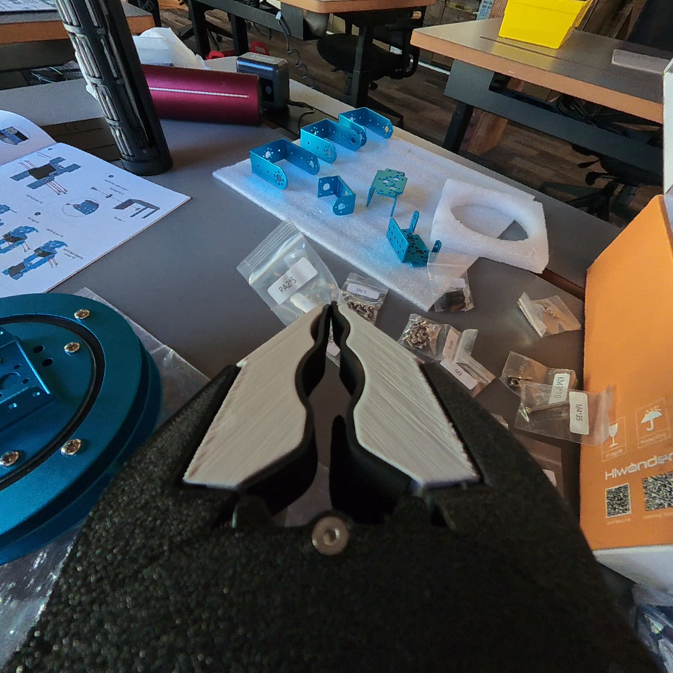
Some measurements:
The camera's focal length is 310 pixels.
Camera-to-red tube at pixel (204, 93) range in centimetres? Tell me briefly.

Depth: 43 centimeters.

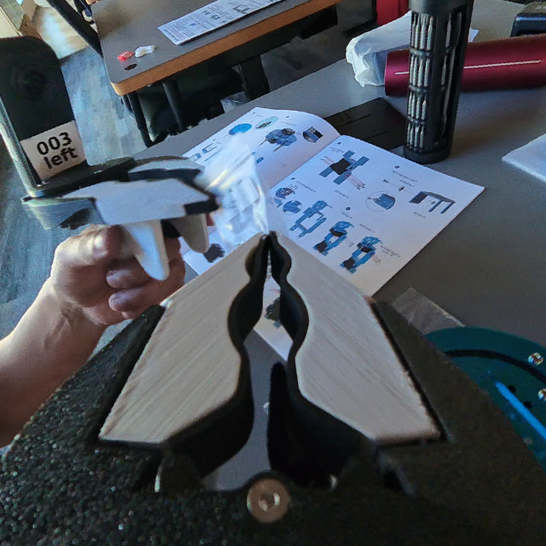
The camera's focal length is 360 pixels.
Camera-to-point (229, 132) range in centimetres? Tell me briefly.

Depth: 60 centimeters.

